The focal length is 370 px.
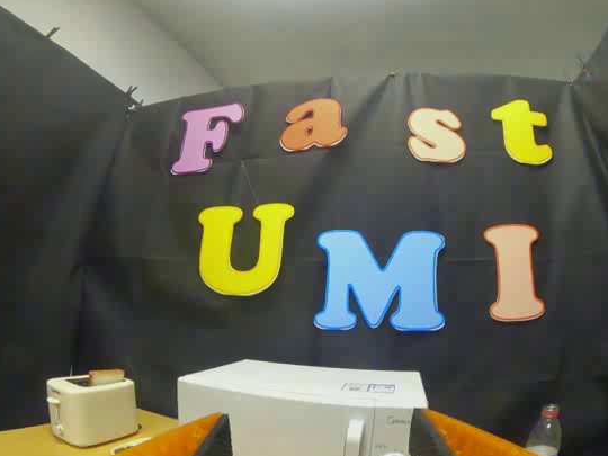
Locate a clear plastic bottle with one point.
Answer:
(545, 432)

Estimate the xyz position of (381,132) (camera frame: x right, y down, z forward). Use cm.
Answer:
(23.7, -35.1, 111.4)

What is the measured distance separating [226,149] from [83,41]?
1317 millimetres

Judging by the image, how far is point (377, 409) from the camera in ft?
1.393

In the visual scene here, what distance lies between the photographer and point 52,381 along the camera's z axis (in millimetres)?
600

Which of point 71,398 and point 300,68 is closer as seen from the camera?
point 71,398

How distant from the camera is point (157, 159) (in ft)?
4.263

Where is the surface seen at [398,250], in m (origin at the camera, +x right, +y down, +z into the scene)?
(0.247, 0.065, 0.945)

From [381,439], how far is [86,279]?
1.156 m

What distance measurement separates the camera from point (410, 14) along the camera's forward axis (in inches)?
76.85

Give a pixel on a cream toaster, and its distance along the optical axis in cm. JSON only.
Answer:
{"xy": [91, 409], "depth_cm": 58.6}

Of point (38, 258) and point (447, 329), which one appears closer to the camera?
point (447, 329)

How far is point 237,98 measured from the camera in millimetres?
1342

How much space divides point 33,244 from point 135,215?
38.8 centimetres

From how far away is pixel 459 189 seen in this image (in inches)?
38.50

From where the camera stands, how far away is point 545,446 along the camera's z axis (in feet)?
1.208

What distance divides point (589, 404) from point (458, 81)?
4.118ft

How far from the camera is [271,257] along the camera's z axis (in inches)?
40.78

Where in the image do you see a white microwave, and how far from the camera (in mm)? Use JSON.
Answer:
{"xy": [302, 431], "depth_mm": 443}

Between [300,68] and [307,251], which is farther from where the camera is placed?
[300,68]
